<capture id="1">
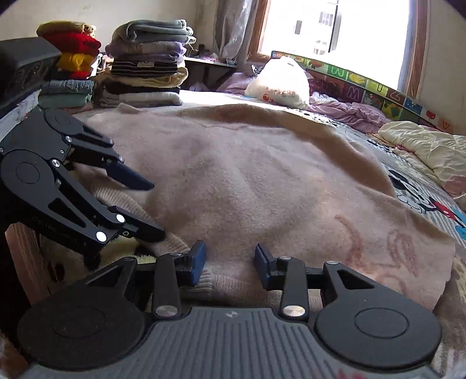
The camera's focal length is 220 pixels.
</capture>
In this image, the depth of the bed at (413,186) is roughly 42.5 centimeters.
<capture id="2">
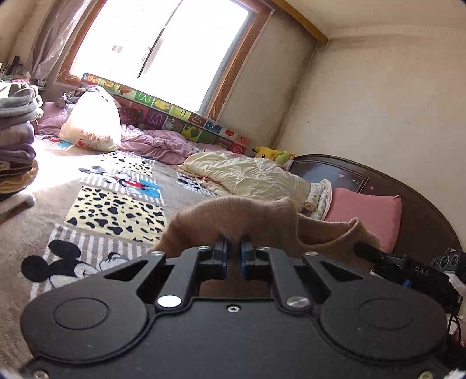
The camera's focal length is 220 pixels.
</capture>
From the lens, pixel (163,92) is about 174.8 centimeters away.
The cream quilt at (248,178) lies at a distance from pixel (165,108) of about 100.5 centimeters.
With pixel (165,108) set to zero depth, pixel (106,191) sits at -102.3 centimeters.
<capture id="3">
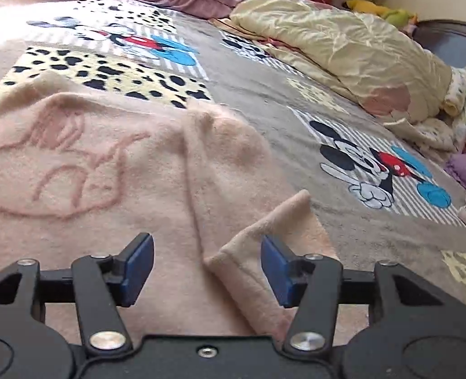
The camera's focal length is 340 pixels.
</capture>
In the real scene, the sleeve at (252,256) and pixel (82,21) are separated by 68.0 centimeters, point to point.
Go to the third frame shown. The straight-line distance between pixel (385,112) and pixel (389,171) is 36.8 centimeters.
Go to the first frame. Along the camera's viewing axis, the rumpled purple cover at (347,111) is 114.2 centimeters out.
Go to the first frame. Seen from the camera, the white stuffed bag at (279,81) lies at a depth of 111.7 centimeters.
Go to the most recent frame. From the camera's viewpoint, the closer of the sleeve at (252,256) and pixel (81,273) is pixel (81,273).
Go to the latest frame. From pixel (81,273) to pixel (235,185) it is 23.8 centimeters.
